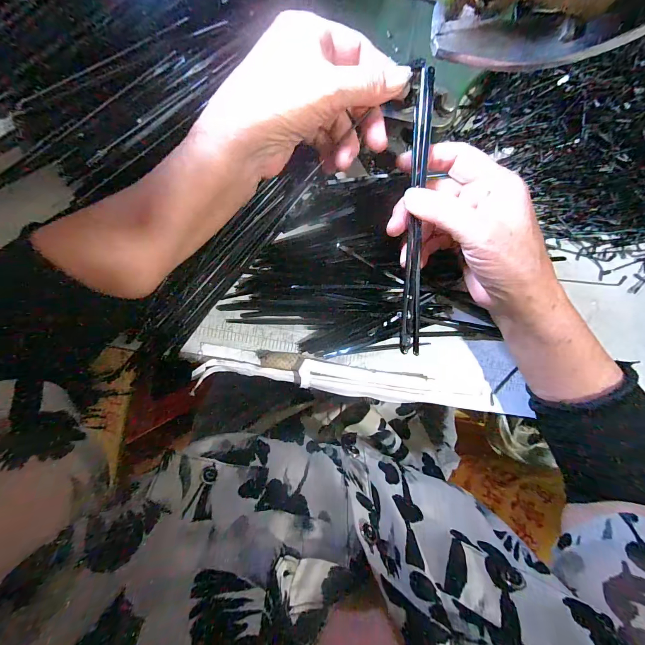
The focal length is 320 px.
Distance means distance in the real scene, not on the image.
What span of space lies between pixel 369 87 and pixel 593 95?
0.687 feet

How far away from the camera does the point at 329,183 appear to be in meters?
0.256

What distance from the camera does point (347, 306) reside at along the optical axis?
0.267 metres

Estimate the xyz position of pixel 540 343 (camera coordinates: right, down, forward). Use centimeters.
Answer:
(15.2, 1.5, 22.2)

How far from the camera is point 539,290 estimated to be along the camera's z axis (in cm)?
20.0

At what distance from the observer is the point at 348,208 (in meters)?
0.257

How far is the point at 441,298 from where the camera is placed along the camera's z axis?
0.889 feet

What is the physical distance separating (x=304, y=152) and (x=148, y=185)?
0.122 m

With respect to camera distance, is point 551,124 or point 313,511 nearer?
point 313,511

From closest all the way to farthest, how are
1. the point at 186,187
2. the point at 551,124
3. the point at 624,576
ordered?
the point at 186,187 < the point at 624,576 < the point at 551,124

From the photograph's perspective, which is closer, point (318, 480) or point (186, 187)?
point (186, 187)

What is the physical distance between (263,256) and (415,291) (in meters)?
0.123

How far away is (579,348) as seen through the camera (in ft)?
0.704

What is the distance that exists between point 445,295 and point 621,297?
17.2 cm

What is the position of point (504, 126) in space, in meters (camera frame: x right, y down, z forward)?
(0.151, -0.164, 0.265)

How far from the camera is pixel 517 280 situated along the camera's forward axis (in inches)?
7.75

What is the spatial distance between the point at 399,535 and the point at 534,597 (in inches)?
3.27

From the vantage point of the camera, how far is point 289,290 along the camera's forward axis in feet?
0.869

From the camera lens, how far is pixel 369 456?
0.272 m

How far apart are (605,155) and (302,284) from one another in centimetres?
27.1

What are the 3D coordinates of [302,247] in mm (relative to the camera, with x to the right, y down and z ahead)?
(-17, -61, 262)

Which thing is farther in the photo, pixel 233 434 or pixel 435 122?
pixel 233 434

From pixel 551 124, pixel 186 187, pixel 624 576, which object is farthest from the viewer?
pixel 551 124
